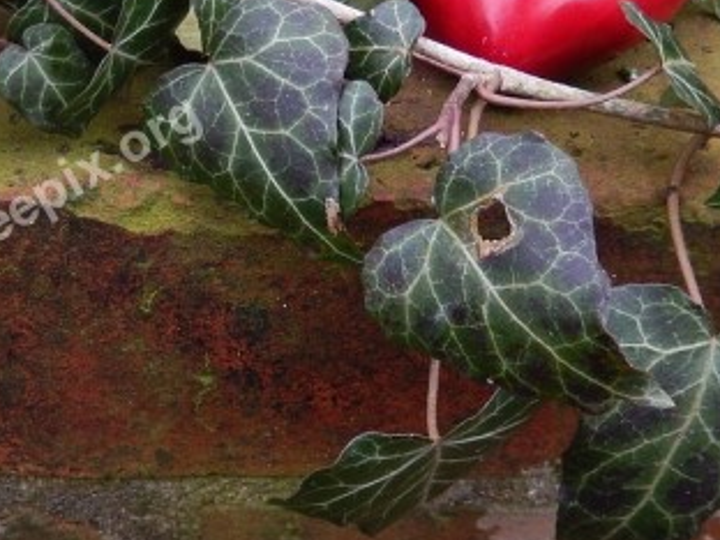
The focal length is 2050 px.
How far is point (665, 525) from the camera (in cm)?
35.2
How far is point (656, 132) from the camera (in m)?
0.36
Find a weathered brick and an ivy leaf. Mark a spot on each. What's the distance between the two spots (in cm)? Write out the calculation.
Weathered brick: at (17, 305), depth: about 36.5 cm
Ivy leaf: at (506, 278), depth: about 32.6 cm
Difference in the image plane: about 8.0 cm
Depth difference = 36.5 - 32.6 = 3.9 cm
Total distance = sqrt(difference in the image plane^2 + depth difference^2) = sqrt(8.0^2 + 3.9^2) = 8.9 cm
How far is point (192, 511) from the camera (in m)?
0.40
